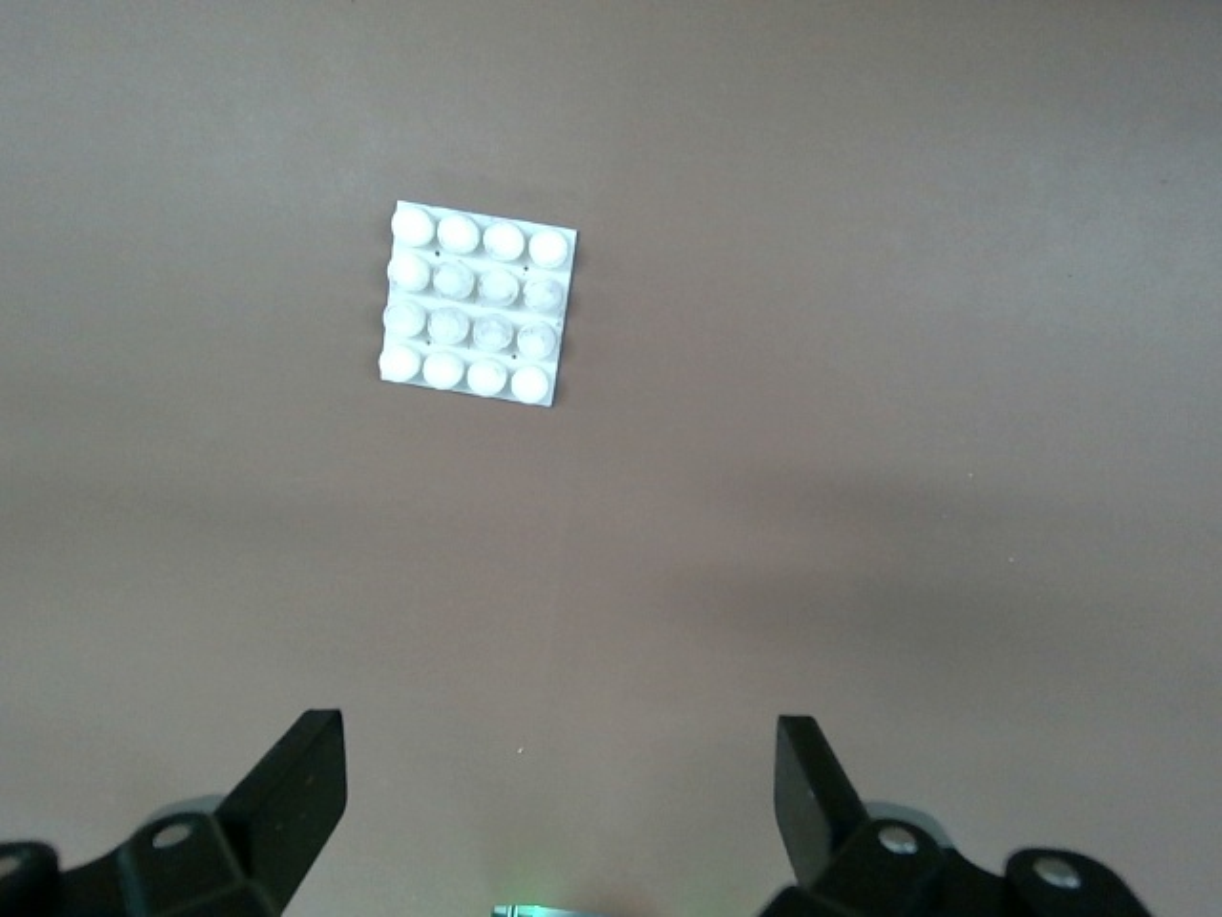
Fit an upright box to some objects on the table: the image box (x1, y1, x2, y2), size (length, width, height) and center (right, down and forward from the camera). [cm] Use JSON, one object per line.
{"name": "white pill blister pack", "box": [378, 201, 577, 405], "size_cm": [12.7, 12.6, 1.7], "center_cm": [-9.6, -10.9, 53.0]}

